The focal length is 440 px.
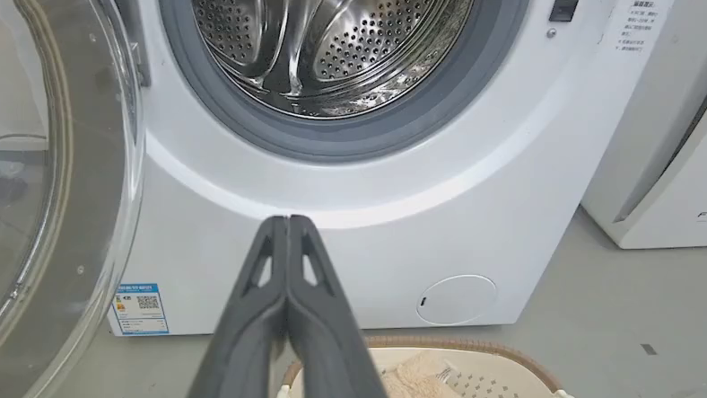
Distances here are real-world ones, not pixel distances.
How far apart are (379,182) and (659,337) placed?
574 mm

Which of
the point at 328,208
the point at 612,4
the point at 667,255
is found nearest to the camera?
the point at 612,4

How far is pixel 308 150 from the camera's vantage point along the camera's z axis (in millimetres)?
488

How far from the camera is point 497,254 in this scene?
604 millimetres

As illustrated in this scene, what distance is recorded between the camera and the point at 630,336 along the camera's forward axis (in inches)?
29.74

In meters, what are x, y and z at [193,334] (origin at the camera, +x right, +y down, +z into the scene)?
(-0.248, 0.210, 0.651)

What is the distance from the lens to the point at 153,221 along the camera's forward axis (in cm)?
48.6

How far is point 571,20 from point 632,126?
1.698 feet

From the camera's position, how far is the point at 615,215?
91.7 cm

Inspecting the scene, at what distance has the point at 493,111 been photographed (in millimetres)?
496

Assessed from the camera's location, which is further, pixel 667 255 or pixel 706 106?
pixel 667 255

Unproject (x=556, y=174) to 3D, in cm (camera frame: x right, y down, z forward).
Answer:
(23.0, -2.8, 53.6)

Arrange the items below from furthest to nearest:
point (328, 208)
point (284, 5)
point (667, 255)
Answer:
1. point (667, 255)
2. point (284, 5)
3. point (328, 208)

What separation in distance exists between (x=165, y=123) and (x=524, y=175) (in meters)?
0.40

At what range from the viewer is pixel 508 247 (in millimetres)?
599

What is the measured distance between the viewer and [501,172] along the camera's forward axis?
52.1cm

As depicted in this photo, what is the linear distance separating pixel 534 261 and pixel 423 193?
0.658 feet

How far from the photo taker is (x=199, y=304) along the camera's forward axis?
582 mm

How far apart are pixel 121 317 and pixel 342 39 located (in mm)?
576

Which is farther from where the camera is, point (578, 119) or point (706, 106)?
point (706, 106)

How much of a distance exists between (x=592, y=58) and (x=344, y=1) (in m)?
0.43

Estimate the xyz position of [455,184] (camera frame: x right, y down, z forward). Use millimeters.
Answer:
(116, -17, 535)

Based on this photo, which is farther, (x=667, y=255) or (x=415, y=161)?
(x=667, y=255)
